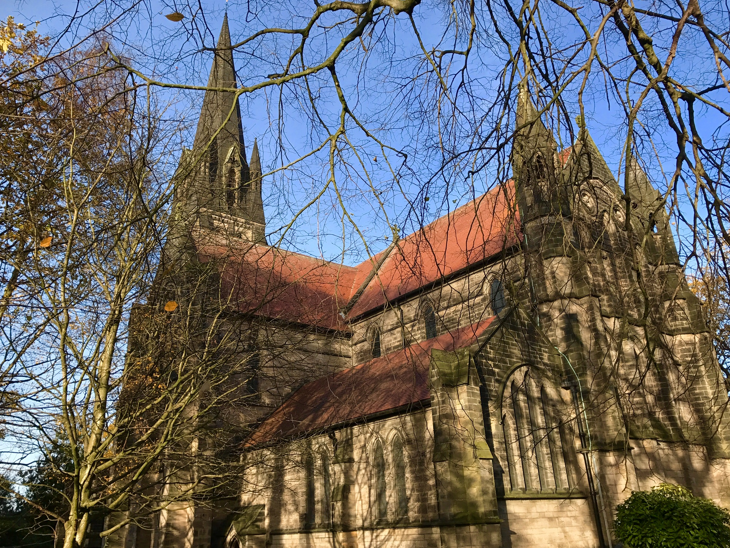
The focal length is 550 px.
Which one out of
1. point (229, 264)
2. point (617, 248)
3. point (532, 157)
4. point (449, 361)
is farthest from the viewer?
point (449, 361)

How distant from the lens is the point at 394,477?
13.4m

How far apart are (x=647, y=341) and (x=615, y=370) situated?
33 centimetres

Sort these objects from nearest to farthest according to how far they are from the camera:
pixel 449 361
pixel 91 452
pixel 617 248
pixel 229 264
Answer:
pixel 617 248
pixel 91 452
pixel 229 264
pixel 449 361

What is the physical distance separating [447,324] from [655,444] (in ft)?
21.6

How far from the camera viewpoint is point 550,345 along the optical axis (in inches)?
570

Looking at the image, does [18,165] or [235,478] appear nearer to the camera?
[18,165]

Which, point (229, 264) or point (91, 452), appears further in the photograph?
point (229, 264)

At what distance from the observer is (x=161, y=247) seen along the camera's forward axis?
6.15m

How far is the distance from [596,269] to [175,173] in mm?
11510

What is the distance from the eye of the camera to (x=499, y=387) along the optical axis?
1271 cm

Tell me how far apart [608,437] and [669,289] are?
32.9ft

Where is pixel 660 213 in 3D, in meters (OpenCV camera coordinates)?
(2.01, -0.41, 3.78)

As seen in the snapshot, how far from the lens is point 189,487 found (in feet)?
45.9

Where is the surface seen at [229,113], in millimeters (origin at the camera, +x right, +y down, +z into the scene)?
(-862, -1022, 3521)

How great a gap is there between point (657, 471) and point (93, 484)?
43.5ft

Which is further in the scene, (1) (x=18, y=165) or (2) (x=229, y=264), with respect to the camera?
(2) (x=229, y=264)

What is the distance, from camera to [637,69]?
3417 millimetres

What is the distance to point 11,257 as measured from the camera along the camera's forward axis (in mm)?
7604

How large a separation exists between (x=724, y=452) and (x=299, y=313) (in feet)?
43.5

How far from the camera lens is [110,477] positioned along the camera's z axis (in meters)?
10.4

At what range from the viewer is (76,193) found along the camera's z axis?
9067mm

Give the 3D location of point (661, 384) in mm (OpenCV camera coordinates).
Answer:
(8281, 3068, 15476)
